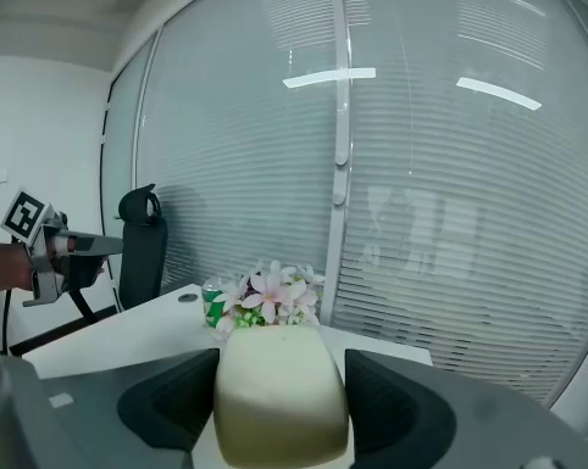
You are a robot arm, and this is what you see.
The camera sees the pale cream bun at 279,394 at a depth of 55 millimetres.
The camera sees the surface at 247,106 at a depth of 546 millimetres.
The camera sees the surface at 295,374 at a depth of 62 millimetres.
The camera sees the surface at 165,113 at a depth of 714 millimetres.
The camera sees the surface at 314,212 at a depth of 500 millimetres.
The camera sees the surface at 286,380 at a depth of 59 millimetres.
